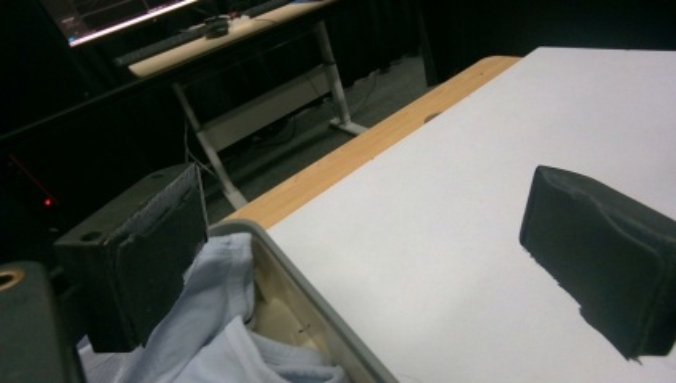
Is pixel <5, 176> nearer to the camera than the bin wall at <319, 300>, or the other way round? the bin wall at <319, 300>
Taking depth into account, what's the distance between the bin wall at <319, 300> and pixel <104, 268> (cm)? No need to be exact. Looks like 14 cm.
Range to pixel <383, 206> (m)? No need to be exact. I'd say 0.37 m.
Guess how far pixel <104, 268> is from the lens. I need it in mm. 60 mm or so.
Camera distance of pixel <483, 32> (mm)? I'd say 1228 mm.
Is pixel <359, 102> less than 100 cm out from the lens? no
